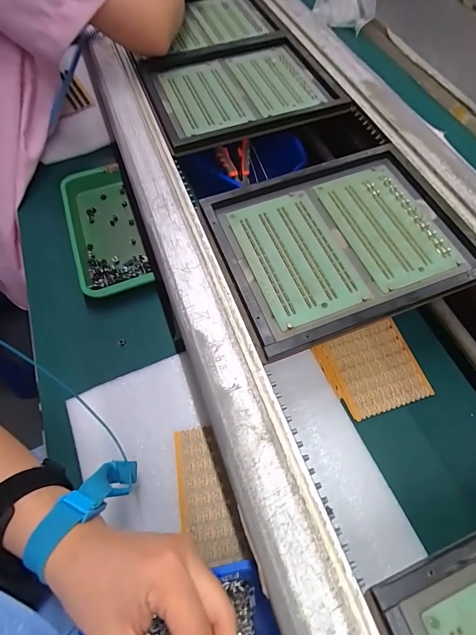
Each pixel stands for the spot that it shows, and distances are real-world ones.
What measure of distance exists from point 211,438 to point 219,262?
167 mm

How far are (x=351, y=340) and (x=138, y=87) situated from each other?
397mm

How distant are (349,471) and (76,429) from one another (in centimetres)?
26.7

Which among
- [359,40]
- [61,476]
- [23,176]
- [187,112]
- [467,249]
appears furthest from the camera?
[359,40]

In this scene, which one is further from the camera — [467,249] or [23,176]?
[23,176]

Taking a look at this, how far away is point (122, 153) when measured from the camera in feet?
1.257

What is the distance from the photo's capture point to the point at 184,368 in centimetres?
38.3

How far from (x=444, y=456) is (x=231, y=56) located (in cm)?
55.2

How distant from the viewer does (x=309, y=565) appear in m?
0.213

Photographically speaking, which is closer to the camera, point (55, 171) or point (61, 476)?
point (61, 476)

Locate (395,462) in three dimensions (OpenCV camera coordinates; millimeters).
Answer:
(147, 135, 337)

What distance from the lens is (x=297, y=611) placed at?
0.204 m

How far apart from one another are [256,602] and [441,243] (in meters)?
0.338

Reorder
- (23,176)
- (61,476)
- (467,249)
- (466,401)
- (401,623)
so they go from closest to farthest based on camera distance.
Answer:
(401,623), (61,476), (467,249), (466,401), (23,176)

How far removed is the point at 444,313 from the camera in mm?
372

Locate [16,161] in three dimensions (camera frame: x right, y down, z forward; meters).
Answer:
(-0.293, -0.208, 0.502)

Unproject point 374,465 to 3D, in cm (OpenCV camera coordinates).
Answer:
(12.8, 13.8, 33.8)

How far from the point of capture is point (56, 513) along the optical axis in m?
0.250

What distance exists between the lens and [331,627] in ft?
0.653

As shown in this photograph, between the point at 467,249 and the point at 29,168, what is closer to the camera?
the point at 467,249

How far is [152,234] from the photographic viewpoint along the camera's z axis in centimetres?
34.0

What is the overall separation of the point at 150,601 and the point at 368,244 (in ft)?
1.006

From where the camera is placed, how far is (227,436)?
0.824 feet
